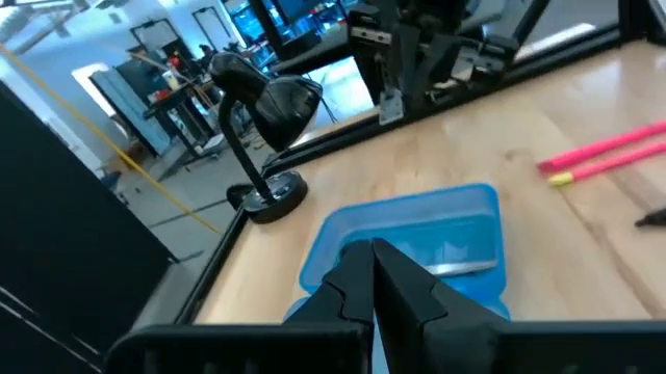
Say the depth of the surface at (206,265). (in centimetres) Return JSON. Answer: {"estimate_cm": 57.0}
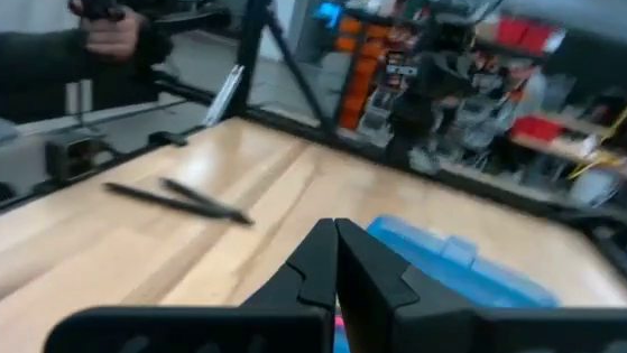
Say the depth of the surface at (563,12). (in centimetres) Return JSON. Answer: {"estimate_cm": 405.4}
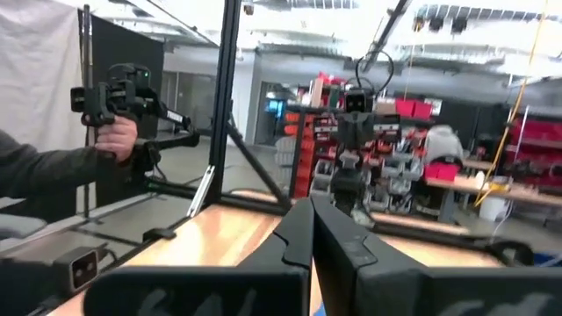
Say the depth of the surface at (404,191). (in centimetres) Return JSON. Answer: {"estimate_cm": 230.3}
